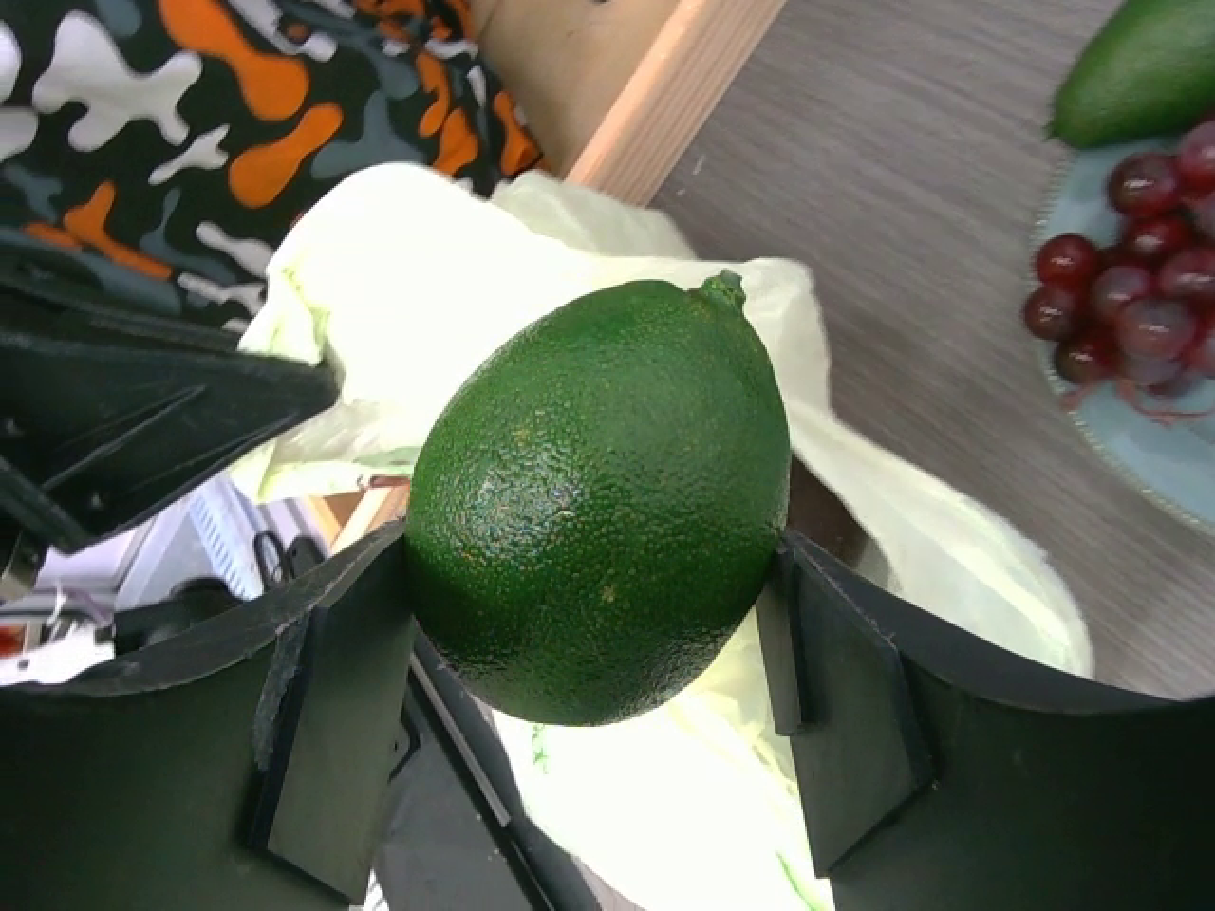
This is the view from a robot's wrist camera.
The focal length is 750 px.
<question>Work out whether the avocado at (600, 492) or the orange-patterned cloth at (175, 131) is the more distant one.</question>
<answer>The orange-patterned cloth.</answer>
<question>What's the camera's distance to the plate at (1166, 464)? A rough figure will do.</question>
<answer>Around 26 cm.</answer>
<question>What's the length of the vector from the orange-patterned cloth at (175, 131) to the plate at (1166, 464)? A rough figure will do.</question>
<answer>Around 37 cm.</answer>
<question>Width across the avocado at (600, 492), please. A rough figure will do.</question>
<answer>Around 6 cm.</answer>
